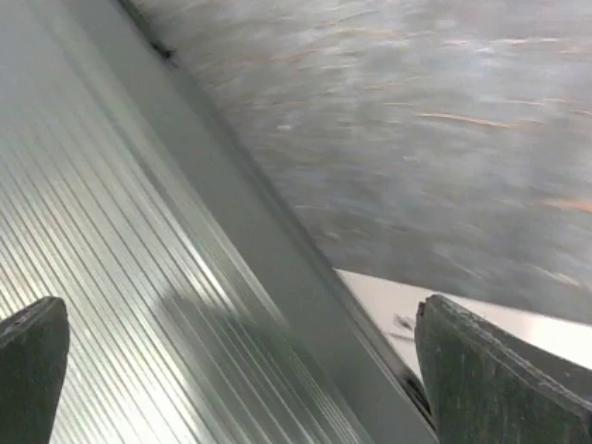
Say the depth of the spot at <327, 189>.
approximately 26.9 cm

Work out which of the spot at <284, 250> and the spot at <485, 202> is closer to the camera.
the spot at <284, 250>

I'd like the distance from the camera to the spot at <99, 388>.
approximately 17.6 cm

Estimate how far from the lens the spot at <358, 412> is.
approximately 16.2 cm

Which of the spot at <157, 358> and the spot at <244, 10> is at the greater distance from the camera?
the spot at <244, 10>

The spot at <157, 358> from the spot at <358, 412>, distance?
approximately 5.9 cm

